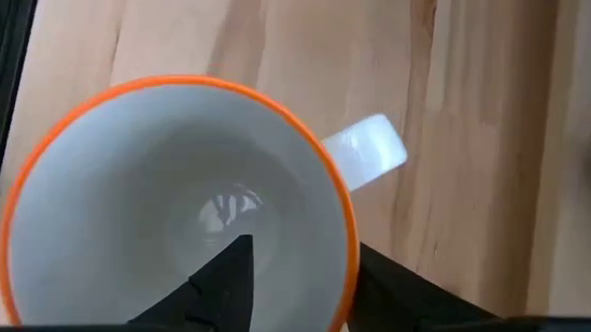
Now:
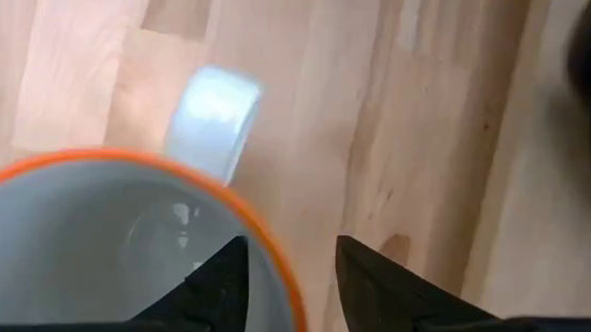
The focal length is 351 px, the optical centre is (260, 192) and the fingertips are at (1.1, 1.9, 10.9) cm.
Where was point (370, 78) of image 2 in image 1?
[406, 134]
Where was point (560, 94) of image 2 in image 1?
out of view
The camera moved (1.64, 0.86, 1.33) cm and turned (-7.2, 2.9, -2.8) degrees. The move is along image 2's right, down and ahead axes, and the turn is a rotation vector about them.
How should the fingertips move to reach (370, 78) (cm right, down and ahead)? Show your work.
Match in image 1: (406, 134)
Lens distortion: small
Corrected for the turn = (406, 134) rotated by (7.2, -2.9, 2.8) degrees = (393, 96)
Disparity in x = 393 − 370 = 23 px
Pixels from centre = 393 − 260 = 133 px
Depth = (focal length × move right − pixels from centre × move ahead) ÷ disparity = (351 × 1.64 − 133 × 1.33) ÷ 23 = (575.64 − 176.89) ÷ 23 = 398.75 ÷ 23 = 17.3 cm
Right of the camera = (x − centre x) × depth ÷ focal length = (370 − 260) × 17.3 ÷ 351 = 5.4 cm
Down from the camera = (y − centre y) × depth ÷ focal length = (78 − 192) × 17.3 ÷ 351 = -5.6 cm
Offset = (right, down, depth) − fingertips = (5.4, -5.6, 17.3) − (1.1, 1.9, 10.9) = (4.3, -7.5, 6.4) cm
Would closing now pinch that exact spot? no
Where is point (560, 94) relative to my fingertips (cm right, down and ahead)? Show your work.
Match in image 1: out of view, so can't triangulate
Depth ≈ 13.7 cm
Right of the camera ≈ 11.9 cm
Down from the camera ≈ -3.9 cm
Offset = (right, down, depth) − fingertips = (11.9, -3.9, 13.7) − (1.1, 1.9, 10.9) = (10.8, -5.8, 2.8) cm
Would closing now pinch that exact spot? no
